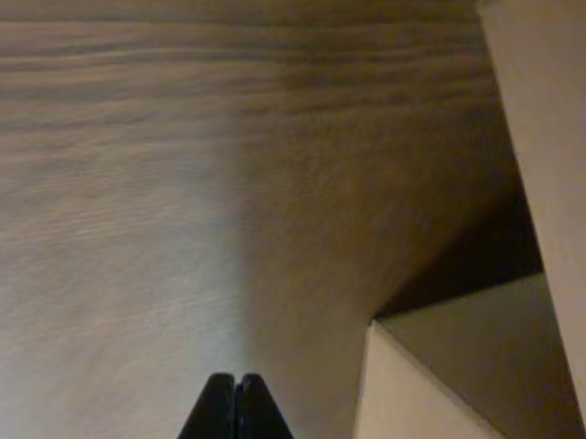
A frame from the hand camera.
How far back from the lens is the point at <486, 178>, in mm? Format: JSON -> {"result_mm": 194}
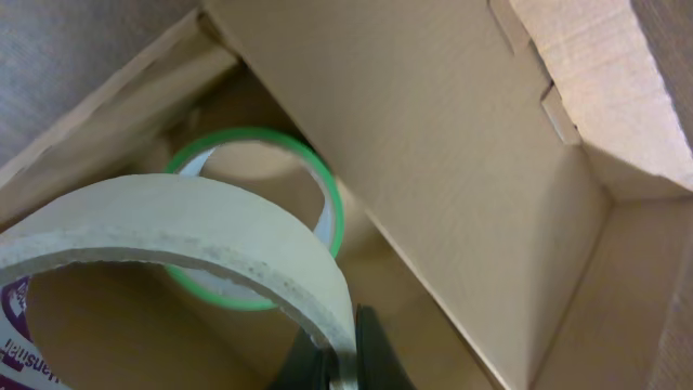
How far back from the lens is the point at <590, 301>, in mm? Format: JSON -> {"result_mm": 175}
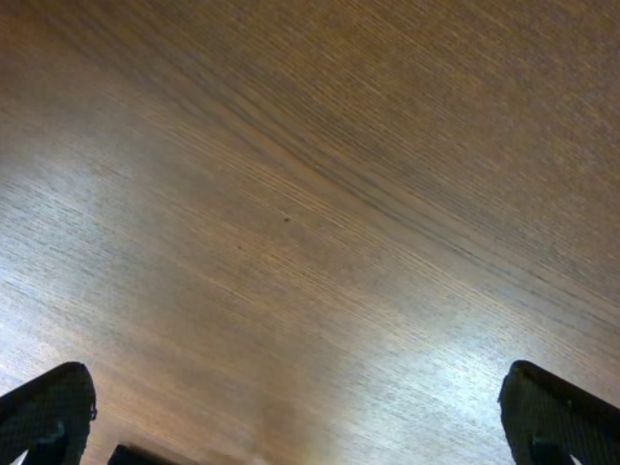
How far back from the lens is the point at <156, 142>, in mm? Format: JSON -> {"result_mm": 258}
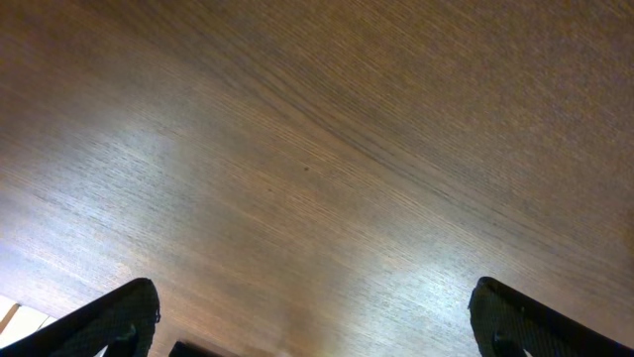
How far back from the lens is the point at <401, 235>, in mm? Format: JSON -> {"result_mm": 290}
